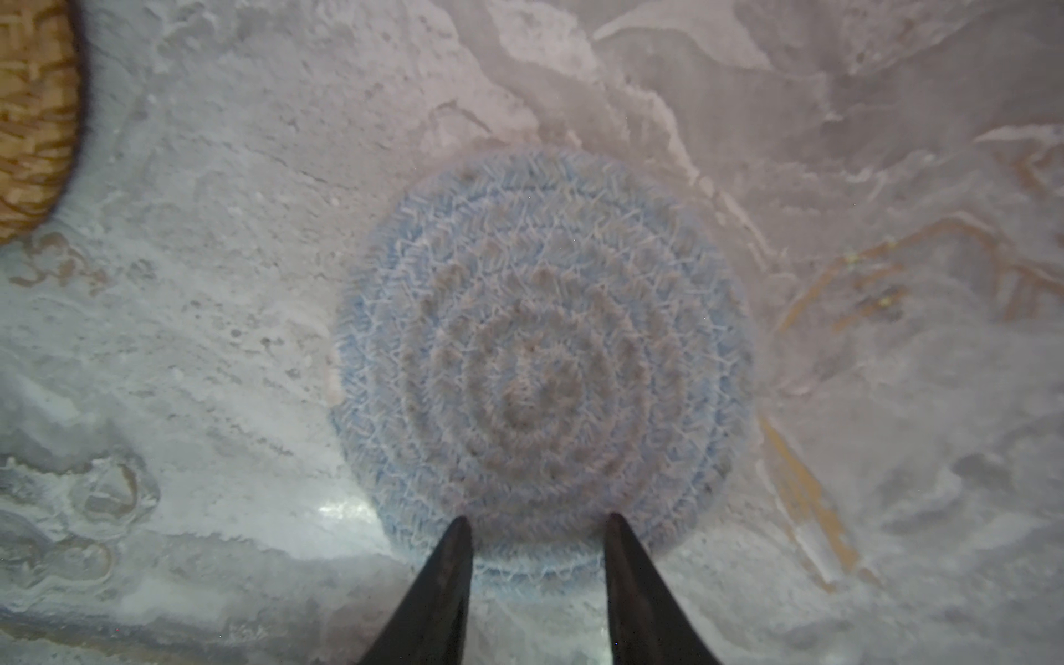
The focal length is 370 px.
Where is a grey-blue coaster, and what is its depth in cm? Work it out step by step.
Position in the image: (542, 368)
Opposite edges: (339, 403), (743, 315)
Size in the image = √((743 − 339)² + (403 − 315)²) = 413 px
Physical size ≈ 10.5 cm
Distance = focal length × physical size / size in the image = 370 × 10.5 / 413 = 9.4 cm
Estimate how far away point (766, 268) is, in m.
0.089
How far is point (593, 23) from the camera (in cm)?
8.2
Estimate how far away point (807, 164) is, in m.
0.085
